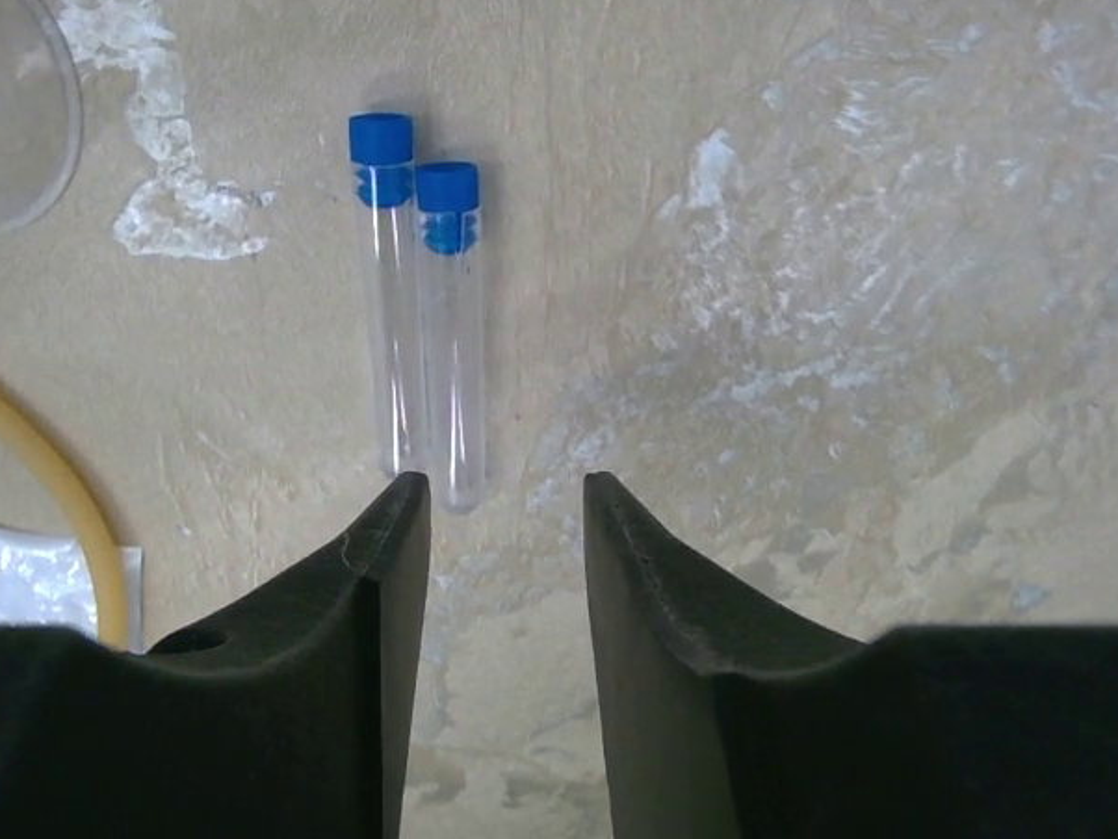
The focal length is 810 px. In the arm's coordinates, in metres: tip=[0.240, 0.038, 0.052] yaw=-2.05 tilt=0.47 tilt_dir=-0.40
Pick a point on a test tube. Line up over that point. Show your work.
Test tube: pixel (448, 180)
Where the gripper would land: (515, 388)
Error right in the image: about -0.012 m
Error up in the image: about 0.050 m
Image right, in the arm's axes = (cos(yaw), sin(yaw)) = (cos(-2.05), sin(-2.05)) = (-0.461, -0.887)
Image up, in the arm's axes = (-sin(yaw), cos(yaw)) = (0.887, -0.461)
Move = error right * image right + error up * image up = -0.012 * (-0.461, -0.887) + 0.050 * (0.887, -0.461) = (0.050, -0.012) m
New position = tip + move = (0.240, 0.038) + (0.050, -0.012) = (0.290, 0.026) m
Distance to move = sqrt(0.050^2 + (-0.012)^2) = 0.051 m
Lined up to begin with (within 0.02 m)? 0.051 >= 0.02, so no
